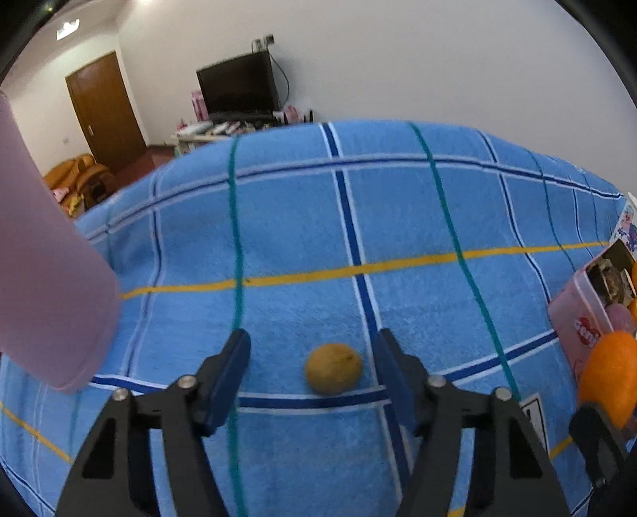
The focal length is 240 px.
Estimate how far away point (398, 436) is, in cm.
9.3
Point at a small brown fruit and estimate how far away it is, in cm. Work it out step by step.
Position in the image: (333, 368)
Edge pixels: (303, 370), (363, 368)
Apparent size = √((363 − 303)² + (370 − 368)²) = 60 px
True size ≈ 2.8 cm
Distance = focal length × true size / apparent size = 240 × 2.8 / 60 = 11.2 cm
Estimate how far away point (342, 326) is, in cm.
13.5
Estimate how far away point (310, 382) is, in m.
0.106
